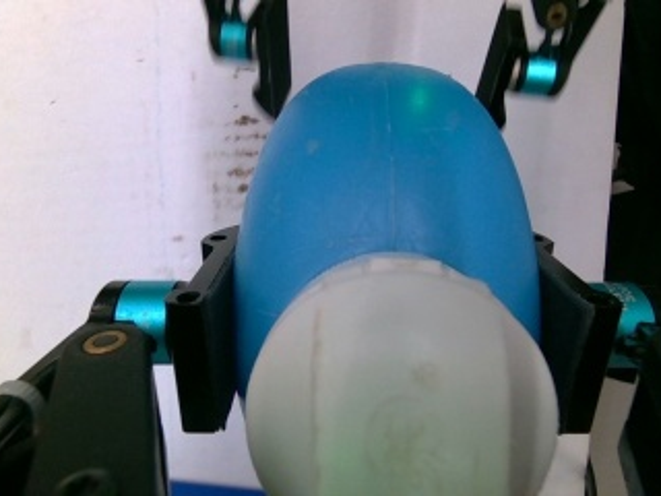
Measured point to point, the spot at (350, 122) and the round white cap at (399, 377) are 51 millimetres apart.
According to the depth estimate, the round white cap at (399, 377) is 56 millimetres from the camera.
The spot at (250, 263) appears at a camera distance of 86 millimetres.
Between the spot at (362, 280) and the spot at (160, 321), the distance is 42 millimetres.
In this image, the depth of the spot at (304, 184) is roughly 83 millimetres.
